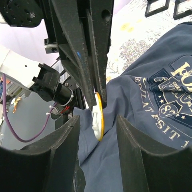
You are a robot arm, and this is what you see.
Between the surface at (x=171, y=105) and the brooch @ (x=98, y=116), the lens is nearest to the brooch @ (x=98, y=116).
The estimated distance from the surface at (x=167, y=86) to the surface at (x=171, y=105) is 4.0 centimeters.
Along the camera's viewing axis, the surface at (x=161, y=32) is 41.8 centimeters out.
